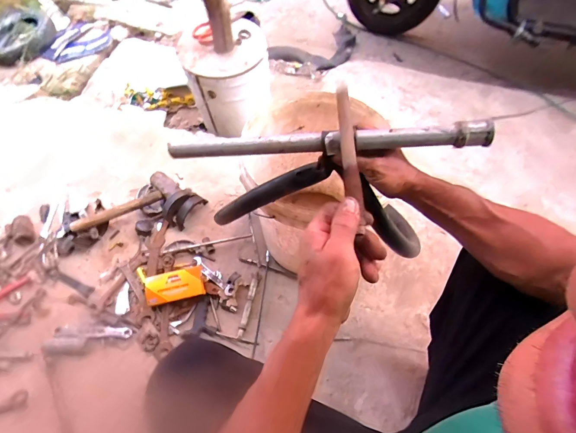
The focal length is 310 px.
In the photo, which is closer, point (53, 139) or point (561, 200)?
point (561, 200)

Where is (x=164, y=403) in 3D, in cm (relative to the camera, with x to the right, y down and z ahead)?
(-16.2, 24.5, 40.7)

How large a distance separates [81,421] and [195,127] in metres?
1.08

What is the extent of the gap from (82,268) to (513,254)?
100.1 cm

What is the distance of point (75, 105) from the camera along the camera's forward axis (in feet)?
4.00

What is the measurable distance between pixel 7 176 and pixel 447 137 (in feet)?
4.33

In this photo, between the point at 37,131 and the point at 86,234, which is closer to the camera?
the point at 86,234

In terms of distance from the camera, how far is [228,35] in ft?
3.03

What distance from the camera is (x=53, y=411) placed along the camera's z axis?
701 millimetres

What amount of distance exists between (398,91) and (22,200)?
143.9 centimetres

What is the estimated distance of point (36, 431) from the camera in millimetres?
683

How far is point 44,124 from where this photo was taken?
115.5 cm

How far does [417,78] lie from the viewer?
1.44 meters

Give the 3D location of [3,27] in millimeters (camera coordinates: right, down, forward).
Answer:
(-1516, -1002, 1651)

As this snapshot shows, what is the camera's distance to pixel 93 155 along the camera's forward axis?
107.0 cm

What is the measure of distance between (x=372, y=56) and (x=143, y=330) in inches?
61.00

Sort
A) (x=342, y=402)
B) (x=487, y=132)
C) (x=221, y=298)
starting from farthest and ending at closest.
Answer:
(x=221, y=298)
(x=342, y=402)
(x=487, y=132)

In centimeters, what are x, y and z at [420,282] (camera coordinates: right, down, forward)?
(35.3, 17.7, 82.5)

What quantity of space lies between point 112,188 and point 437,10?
160.3 centimetres

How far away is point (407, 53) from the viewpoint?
164.8cm

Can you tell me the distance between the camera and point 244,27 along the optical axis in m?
1.00

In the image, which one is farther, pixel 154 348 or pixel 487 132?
pixel 154 348

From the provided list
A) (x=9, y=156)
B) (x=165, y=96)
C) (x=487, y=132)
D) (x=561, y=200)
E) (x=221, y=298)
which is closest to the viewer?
(x=487, y=132)
